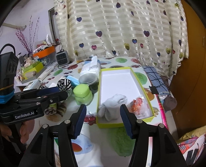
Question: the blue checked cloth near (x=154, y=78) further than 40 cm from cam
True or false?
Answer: true

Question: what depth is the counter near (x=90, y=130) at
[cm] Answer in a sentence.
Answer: The counter near (x=90, y=130) lies at roughly 19.3 cm from the camera.

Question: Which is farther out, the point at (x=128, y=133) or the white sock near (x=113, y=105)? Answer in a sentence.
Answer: When the point at (x=128, y=133) and the white sock near (x=113, y=105) are compared by camera distance, the farther is the white sock near (x=113, y=105).

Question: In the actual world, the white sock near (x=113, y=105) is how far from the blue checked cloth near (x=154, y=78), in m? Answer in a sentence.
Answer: The estimated distance from the blue checked cloth near (x=154, y=78) to the white sock near (x=113, y=105) is 0.604 m.

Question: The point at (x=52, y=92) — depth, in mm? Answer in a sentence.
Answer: The distance from the camera to the point at (x=52, y=92) is 166 mm.

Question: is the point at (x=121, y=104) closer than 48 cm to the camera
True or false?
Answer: true

